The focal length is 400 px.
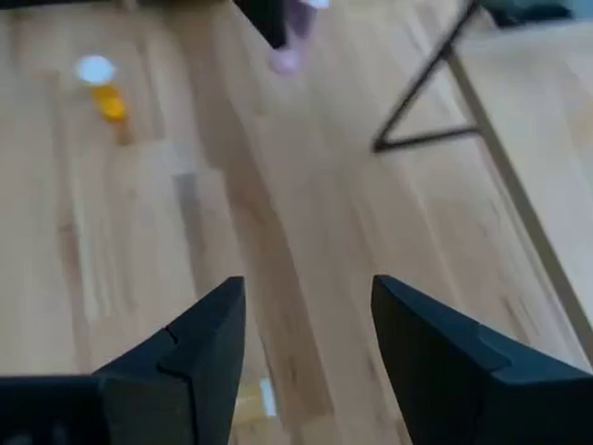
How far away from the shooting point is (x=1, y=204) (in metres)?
0.327

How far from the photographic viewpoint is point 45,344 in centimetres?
29.9

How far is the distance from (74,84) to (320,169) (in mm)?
252

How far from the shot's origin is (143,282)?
1.070ft

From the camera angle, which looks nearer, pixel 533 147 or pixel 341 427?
pixel 533 147

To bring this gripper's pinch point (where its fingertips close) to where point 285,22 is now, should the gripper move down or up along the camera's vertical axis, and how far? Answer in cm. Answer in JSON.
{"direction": "up", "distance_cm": 14.4}

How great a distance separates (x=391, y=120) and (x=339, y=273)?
5.62 inches

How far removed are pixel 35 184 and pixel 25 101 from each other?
8.7cm

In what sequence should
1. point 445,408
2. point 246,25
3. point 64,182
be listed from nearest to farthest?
point 445,408
point 64,182
point 246,25

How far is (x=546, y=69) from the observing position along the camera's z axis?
27.0cm

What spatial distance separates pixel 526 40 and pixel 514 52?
0.053ft

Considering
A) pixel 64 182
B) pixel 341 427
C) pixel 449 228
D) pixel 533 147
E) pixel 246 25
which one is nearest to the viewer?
pixel 533 147

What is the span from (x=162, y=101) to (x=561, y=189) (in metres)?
0.335

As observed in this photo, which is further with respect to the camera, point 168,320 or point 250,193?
point 250,193

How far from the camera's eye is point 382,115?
42.0cm

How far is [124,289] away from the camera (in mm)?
322

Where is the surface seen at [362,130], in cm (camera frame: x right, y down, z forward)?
(6.6, -9.3, 41.0)

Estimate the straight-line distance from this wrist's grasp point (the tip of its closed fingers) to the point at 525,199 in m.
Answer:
0.184

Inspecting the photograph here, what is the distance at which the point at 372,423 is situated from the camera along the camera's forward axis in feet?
1.051

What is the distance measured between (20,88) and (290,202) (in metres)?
0.279

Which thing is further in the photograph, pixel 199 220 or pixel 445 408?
pixel 199 220

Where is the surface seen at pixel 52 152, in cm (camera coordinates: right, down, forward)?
(-22.1, -6.3, 34.9)

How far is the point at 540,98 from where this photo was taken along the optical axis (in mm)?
262

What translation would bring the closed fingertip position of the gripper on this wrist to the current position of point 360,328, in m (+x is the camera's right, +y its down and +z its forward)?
(0.048, 0.071, 0.234)

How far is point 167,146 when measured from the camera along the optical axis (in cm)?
37.0

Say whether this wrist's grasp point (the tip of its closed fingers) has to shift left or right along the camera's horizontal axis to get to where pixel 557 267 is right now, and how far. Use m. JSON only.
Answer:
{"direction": "right", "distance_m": 0.139}

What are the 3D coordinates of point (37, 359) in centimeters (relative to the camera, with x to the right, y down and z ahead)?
(-19.8, 10.5, 29.5)
